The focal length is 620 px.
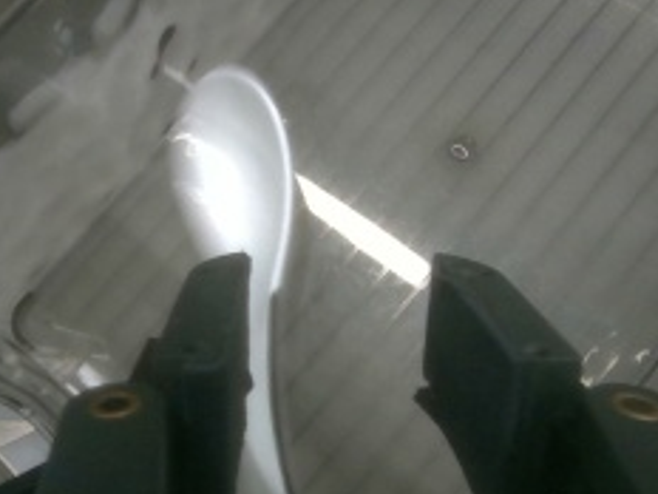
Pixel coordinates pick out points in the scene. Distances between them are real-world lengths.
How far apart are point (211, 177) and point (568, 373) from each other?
0.403 ft

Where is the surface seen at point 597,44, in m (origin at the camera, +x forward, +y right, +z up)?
(0.190, 0.079, 0.060)

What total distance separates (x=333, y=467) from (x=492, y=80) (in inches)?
4.76

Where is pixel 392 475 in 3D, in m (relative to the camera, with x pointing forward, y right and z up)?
(0.163, 0.017, -0.060)

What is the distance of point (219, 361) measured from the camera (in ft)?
0.216

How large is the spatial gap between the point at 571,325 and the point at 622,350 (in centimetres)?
1.4

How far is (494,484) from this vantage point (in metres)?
0.078

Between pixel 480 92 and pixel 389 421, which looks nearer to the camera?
pixel 389 421

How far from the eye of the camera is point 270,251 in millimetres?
171

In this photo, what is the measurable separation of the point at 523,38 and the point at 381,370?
0.109 metres

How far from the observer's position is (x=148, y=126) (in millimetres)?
180

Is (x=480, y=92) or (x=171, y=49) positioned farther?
(x=480, y=92)

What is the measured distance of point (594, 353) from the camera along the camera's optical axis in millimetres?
168

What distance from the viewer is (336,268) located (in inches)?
6.98

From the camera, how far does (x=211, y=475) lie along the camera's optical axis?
0.063 metres

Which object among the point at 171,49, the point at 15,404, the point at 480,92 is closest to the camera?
the point at 15,404

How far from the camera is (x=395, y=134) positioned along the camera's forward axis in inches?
7.34

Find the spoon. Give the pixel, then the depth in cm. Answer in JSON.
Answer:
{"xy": [242, 177], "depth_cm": 17.5}
